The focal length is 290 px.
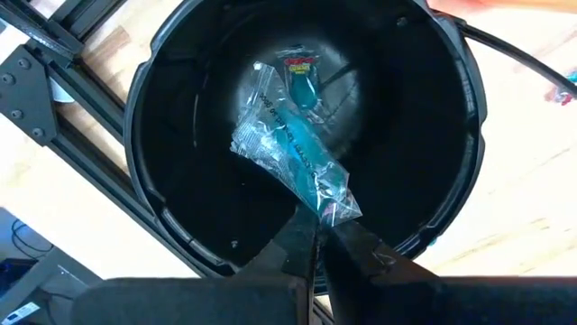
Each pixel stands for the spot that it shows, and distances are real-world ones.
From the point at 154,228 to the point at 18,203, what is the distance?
149 millimetres

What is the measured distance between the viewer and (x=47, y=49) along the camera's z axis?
0.215 m

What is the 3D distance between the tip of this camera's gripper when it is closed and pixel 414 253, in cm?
9.6

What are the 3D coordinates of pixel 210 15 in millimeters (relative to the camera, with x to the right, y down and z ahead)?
(-38, -70, 136)

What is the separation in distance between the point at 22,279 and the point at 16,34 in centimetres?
126.7

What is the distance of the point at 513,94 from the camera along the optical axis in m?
0.268

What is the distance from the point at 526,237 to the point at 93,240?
500 mm

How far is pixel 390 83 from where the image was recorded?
0.689 feet

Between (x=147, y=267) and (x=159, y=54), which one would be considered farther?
(x=147, y=267)

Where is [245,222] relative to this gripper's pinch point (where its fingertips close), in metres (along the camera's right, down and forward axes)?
(-0.044, 0.023, 0.108)

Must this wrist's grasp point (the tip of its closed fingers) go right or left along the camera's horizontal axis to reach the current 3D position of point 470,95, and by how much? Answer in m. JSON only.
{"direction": "right", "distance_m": 0.071}

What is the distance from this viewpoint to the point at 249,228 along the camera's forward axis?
21.5cm

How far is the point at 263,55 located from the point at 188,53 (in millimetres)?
87

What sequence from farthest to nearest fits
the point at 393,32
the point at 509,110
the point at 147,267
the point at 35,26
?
the point at 147,267, the point at 509,110, the point at 35,26, the point at 393,32

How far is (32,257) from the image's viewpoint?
1.390 meters

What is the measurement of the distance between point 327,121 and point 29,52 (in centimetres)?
24.1

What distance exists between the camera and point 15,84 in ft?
0.760

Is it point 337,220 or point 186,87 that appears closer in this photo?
point 337,220

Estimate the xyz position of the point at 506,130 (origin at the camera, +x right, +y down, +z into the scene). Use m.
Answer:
(0.211, -0.034, 0.283)

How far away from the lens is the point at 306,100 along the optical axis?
25.3 centimetres

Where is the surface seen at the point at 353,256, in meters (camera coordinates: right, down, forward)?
(0.014, 0.021, 0.066)

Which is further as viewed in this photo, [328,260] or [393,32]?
[393,32]

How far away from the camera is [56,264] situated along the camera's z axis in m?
1.095

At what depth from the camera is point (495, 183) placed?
1.011ft

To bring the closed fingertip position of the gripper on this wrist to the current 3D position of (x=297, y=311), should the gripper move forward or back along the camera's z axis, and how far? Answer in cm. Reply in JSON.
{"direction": "back", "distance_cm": 7.4}

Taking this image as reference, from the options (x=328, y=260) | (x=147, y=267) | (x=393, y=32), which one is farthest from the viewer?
(x=147, y=267)

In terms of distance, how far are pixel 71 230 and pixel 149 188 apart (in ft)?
0.795
